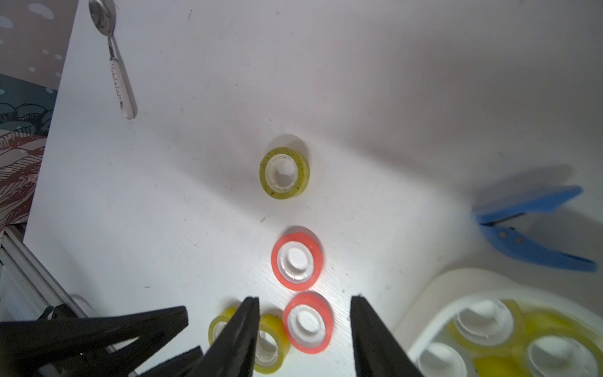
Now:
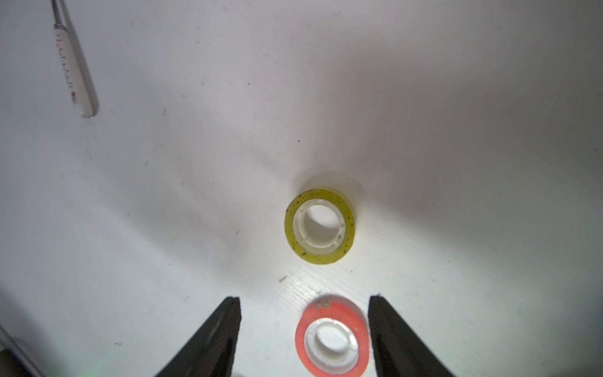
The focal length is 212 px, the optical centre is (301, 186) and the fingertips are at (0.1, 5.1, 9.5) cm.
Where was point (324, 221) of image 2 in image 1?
[288, 172]
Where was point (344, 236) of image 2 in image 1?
[297, 178]
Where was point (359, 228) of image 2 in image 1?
[311, 174]
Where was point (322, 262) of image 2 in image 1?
[284, 197]
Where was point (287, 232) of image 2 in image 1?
[261, 179]
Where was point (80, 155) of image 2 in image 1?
[123, 146]
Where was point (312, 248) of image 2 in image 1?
[278, 189]
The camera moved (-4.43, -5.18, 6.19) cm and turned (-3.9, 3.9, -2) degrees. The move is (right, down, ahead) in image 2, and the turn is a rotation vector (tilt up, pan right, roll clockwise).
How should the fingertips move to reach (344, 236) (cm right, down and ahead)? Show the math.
In image 1: (297, 178)
Lens distortion: small
Corrected for the turn = (297, 178) rotated by (3.9, -3.9, 2) degrees = (283, 163)
Disparity in y = 163 - 236 = -73 px
Pixels from centre = 163 - 186 = -23 px
Depth = (focal length * move down - pixels from centre * move ahead) / disparity = (212 * (-5.18) - (-23) * 6.19) / (-73) = (-1098.16 - (-142.37)) / (-73) = -955.79 / (-73) = 13.1 cm
Right of the camera ≈ 2.7 cm
Down from the camera ≈ 2.9 cm
From the fingertips = (right, down, depth) - fingertips = (2.7, 2.9, 13.1) - (0.1, 5.1, 9.5) = (2.6, -2.2, 3.6) cm
Would closing now pinch that exact spot? no
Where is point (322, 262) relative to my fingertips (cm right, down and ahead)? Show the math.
In image 1: (284, 197)
Lens distortion: small
Corrected for the turn = (284, 197) rotated by (3.9, -3.9, 2) degrees = (269, 182)
Disparity in y = 182 - 262 = -80 px
Pixels from centre = 182 - 186 = -4 px
Depth = (focal length * move down - pixels from centre * move ahead) / disparity = (212 * (-5.18) - (-4) * 6.19) / (-80) = (-1098.16 - (-24.76)) / (-80) = -1073.4 / (-80) = 13.4 cm
Right of the camera ≈ 1.3 cm
Down from the camera ≈ 4.5 cm
From the fingertips = (right, down, depth) - fingertips = (1.3, 4.5, 13.4) - (0.1, 5.1, 9.5) = (1.2, -0.6, 3.9) cm
Would closing now pinch that exact spot? no
